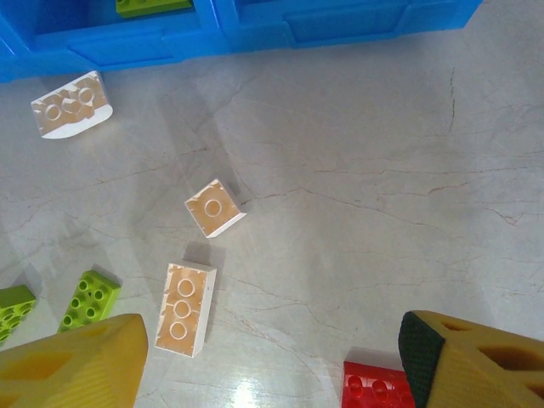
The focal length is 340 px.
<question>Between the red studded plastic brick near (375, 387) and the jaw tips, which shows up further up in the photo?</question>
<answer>the jaw tips</answer>
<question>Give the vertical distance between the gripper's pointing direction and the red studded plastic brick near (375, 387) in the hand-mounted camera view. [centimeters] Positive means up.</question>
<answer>-13.3</answer>
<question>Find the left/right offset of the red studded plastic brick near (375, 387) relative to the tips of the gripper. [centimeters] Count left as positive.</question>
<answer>-6.9</answer>
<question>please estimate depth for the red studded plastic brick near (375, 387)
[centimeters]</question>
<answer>22.0</answer>
